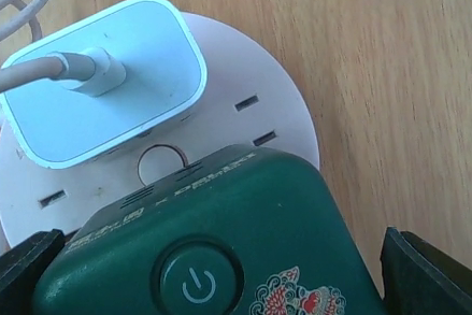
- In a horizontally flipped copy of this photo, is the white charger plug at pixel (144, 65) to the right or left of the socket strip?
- right
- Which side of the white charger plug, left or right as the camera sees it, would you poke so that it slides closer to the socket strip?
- left
